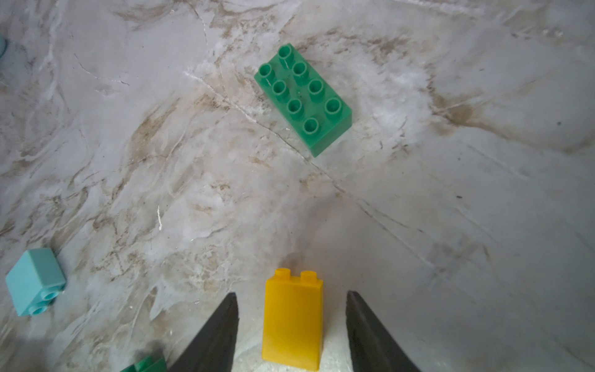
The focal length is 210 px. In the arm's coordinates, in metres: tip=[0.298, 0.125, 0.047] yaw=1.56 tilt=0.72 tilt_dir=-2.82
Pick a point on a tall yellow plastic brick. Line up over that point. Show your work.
Tall yellow plastic brick: pixel (292, 335)
Spot straight below the gripper: (304, 292)
Error right in the image ≈ -0.007 m
Error up in the image ≈ -0.020 m
Image right, in the arm's axes = (cos(yaw), sin(yaw)) = (cos(1.56), sin(1.56)) = (0.011, 1.000)
Image up, in the arm's axes = (-sin(yaw), cos(yaw)) = (-1.000, 0.011)
Move = error right × image right + error up × image up = -0.007 × (0.011, 1.000) + (-0.020) × (-1.000, 0.011) = (0.020, -0.007) m
Goal = tip + move = (0.298, 0.125) + (0.020, -0.007) = (0.318, 0.118) m
Length of the move = √(0.020² + (-0.007)²) = 0.021 m
Already lined up (within 0.02 m)? 0.021 ≥ 0.02, so no
